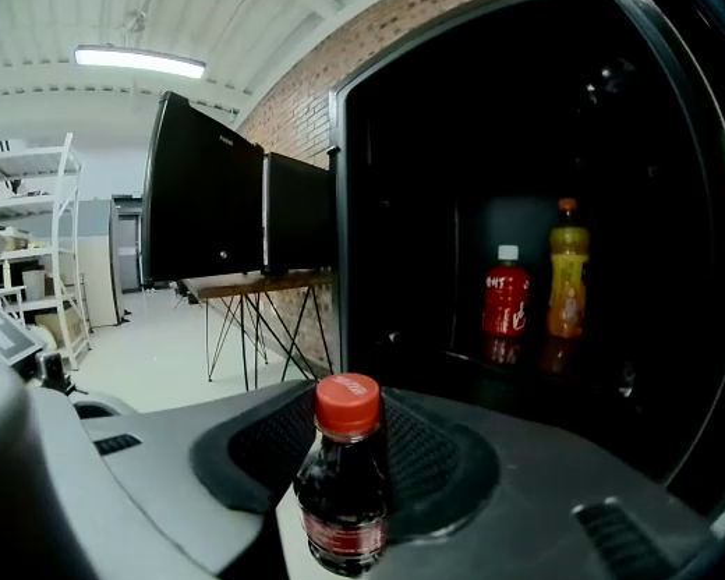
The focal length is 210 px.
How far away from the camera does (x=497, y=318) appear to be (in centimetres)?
29.0

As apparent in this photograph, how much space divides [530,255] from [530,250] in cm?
1.1

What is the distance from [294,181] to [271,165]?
4.71 inches

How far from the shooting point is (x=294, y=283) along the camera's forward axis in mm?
651

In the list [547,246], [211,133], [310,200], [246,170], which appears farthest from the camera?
[310,200]

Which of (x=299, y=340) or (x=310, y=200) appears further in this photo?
(x=299, y=340)

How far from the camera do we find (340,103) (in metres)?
0.23

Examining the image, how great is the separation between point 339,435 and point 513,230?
0.45m

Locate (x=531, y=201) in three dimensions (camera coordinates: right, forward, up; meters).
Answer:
(0.329, 0.325, 0.168)

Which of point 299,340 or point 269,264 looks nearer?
point 269,264

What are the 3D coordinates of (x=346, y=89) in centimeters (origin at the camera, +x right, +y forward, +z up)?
(-2.0, 21.5, 26.8)

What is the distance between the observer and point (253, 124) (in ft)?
5.44

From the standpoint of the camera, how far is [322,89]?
3.326 ft

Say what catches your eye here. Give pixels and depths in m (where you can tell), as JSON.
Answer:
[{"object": "orange bottle", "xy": [566, 271]}, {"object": "red bottle", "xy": [505, 294], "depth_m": 0.280}, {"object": "dark cola soda bottle", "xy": [345, 505]}]

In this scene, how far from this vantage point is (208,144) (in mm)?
417

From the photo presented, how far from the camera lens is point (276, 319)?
166.7cm

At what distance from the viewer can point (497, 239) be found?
1.270ft

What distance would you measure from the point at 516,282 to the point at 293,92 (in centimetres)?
191.8
